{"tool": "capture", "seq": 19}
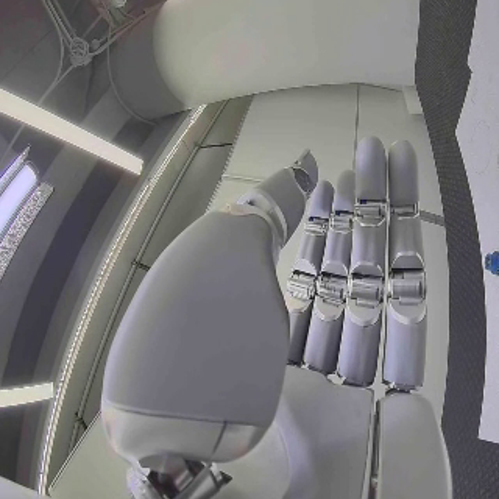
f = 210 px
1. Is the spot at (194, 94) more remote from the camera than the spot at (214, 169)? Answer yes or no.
no
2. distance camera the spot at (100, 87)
From where the picture was taken, the spot at (100, 87) is about 1.37 metres away.
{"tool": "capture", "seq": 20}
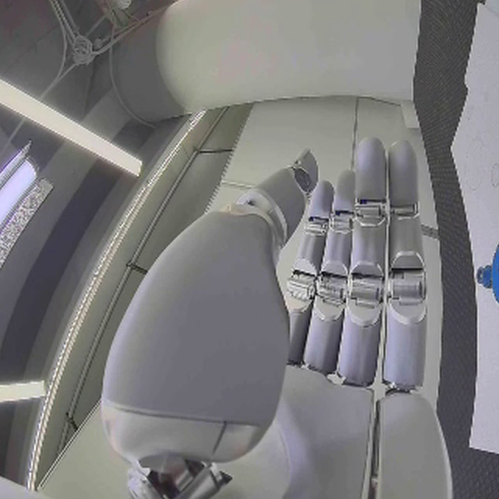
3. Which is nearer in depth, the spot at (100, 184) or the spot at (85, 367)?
Comparing the spot at (100, 184) and the spot at (85, 367), the smaller distance from the camera belongs to the spot at (85, 367).
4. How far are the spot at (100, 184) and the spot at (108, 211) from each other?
From the spot at (100, 184) to the spot at (108, 211) it is 0.30 metres.
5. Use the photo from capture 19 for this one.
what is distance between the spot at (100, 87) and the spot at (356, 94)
The distance of the spot at (100, 87) from the spot at (356, 94) is about 2.08 metres.
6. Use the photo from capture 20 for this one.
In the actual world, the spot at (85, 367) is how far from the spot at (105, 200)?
The spot at (85, 367) and the spot at (105, 200) are 1.00 metres apart.
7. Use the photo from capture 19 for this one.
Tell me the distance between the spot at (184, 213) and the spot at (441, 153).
As the crow flies, the spot at (184, 213) to the spot at (441, 153) is 1.44 metres.
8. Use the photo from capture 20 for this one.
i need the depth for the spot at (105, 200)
The distance between the camera and the spot at (105, 200) comes out to 1.41 metres.
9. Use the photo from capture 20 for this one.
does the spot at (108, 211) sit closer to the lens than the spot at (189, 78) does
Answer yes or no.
no
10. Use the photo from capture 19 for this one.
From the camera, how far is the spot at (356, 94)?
The range from the camera to the spot at (356, 94) is 1.16 metres.
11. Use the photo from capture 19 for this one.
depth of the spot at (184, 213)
The spot at (184, 213) lies at roughly 1.45 metres from the camera.
